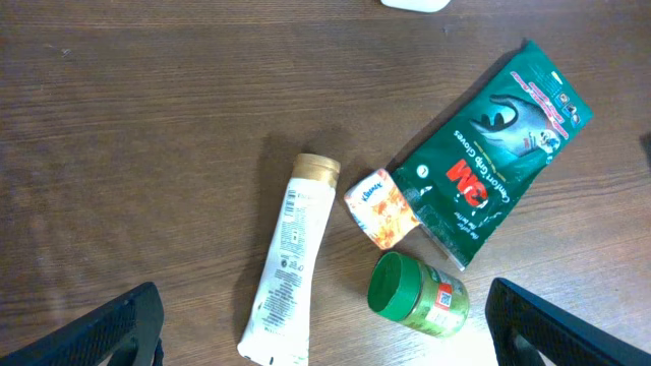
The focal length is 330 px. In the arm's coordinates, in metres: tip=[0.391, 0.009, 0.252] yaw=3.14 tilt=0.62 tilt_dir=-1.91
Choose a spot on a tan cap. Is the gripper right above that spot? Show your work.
Tan cap: pixel (315, 167)
Spot straight below the gripper: (269, 245)
Gap right in the picture ~ 0.041 m
Gap up in the picture ~ 0.077 m
Picture right, in the arm's axes = (cos(yaw), sin(yaw)) = (cos(3.14), sin(3.14)) = (-1.000, 0.002)
Picture up, in the arm's axes = (-sin(yaw), cos(yaw)) = (-0.002, -1.000)
Move = gap right * picture right + gap up * picture up = 0.041 * (-1.000, 0.002) + 0.077 * (-0.002, -1.000) = (-0.041, -0.077) m
Goal = tip + move = (0.391, 0.009) + (-0.041, -0.077) = (0.350, -0.068) m
Length of the move = sqrt((-0.041)**2 + (-0.077)**2) = 0.087 m
Lined up (within 0.02 m)? 0.087 >= 0.02, so no
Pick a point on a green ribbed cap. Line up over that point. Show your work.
Green ribbed cap: pixel (394, 289)
Spot straight below the gripper: (269, 245)
Gap right in the picture ~ 0.116 m
Gap up in the picture ~ -0.040 m
Picture right, in the arm's axes = (cos(yaw), sin(yaw)) = (cos(3.14), sin(3.14)) = (-1.000, 0.002)
Picture up, in the arm's axes = (-sin(yaw), cos(yaw)) = (-0.002, -1.000)
Move = gap right * picture right + gap up * picture up = 0.116 * (-1.000, 0.002) + (-0.040) * (-0.002, -1.000) = (-0.116, 0.040) m
Goal = tip + move = (0.391, 0.009) + (-0.116, 0.040) = (0.275, 0.049) m
Length of the move = sqrt((-0.116)**2 + 0.040**2) = 0.123 m
Lined up before the move (within 0.02 m)? 0.123 >= 0.02, so no
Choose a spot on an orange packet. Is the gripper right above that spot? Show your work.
Orange packet: pixel (378, 206)
Spot straight below the gripper: (269, 245)
Gap right in the picture ~ 0.113 m
Gap up in the picture ~ 0.040 m
Picture right, in the arm's axes = (cos(yaw), sin(yaw)) = (cos(3.14), sin(3.14)) = (-1.000, 0.002)
Picture up, in the arm's axes = (-sin(yaw), cos(yaw)) = (-0.002, -1.000)
Move = gap right * picture right + gap up * picture up = 0.113 * (-1.000, 0.002) + 0.040 * (-0.002, -1.000) = (-0.113, -0.040) m
Goal = tip + move = (0.391, 0.009) + (-0.113, -0.040) = (0.278, -0.031) m
Length of the move = sqrt((-0.113)**2 + (-0.040)**2) = 0.120 m
Lined up (within 0.02 m)? 0.120 >= 0.02, so no
